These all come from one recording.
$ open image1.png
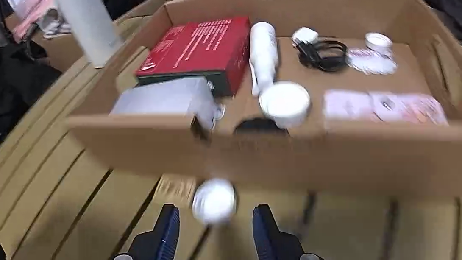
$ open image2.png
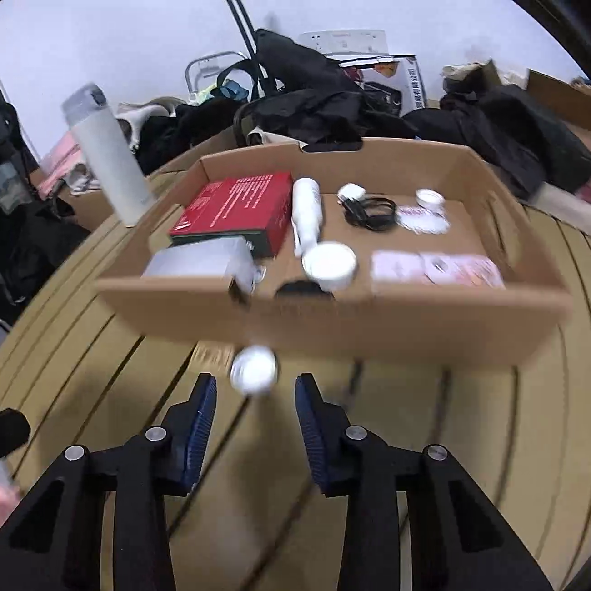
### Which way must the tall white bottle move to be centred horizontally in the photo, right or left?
right

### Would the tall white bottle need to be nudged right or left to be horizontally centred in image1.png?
right

